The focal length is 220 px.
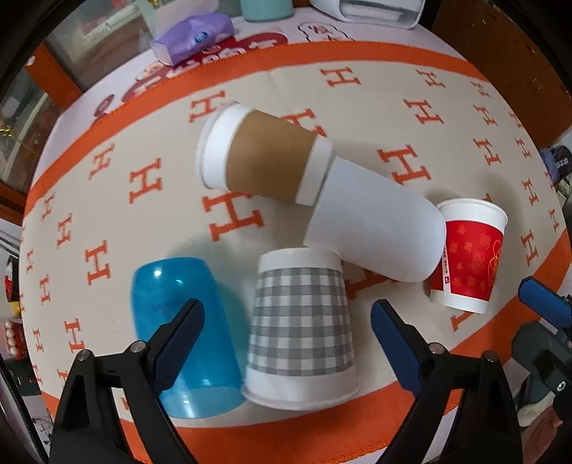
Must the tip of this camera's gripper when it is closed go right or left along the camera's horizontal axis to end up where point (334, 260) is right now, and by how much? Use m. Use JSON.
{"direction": "right", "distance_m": 0.028}

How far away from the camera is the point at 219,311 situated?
131mm

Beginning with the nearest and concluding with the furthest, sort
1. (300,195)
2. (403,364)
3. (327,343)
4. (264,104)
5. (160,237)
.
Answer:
1. (403,364)
2. (327,343)
3. (300,195)
4. (160,237)
5. (264,104)

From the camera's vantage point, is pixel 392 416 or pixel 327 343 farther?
pixel 392 416

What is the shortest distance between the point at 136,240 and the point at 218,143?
0.13m

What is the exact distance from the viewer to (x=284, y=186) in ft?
0.47

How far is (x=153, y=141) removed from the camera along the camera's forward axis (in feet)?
0.68

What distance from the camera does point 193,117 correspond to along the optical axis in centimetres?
21.1

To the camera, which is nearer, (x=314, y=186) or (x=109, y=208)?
(x=314, y=186)

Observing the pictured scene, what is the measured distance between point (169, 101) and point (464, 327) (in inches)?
17.03

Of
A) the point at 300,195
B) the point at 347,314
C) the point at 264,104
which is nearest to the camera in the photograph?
the point at 347,314

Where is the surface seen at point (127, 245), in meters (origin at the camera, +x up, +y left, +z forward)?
(-0.003, 0.158, 0.179)

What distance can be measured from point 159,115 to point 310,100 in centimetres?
19.2

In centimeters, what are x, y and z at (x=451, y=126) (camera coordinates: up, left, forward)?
(15.2, -21.8, 19.5)

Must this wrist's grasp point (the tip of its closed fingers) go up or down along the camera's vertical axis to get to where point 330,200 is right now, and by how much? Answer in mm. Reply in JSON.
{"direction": "up", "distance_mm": 58}

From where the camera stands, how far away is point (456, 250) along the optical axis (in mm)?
119

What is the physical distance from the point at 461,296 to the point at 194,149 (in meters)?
0.27

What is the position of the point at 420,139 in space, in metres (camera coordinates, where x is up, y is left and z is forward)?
(0.114, -0.151, 0.190)

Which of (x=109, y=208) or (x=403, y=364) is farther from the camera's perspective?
(x=109, y=208)

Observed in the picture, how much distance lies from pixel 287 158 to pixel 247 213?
0.06 metres

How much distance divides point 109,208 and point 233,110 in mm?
184

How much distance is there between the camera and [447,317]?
0.15 meters

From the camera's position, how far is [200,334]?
0.372ft

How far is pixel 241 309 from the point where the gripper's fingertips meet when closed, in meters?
0.05

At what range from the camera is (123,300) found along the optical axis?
0.548 ft

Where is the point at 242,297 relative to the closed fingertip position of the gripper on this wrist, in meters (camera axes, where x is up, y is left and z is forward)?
(-0.008, 0.032, 0.033)

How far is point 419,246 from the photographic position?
11.9 cm
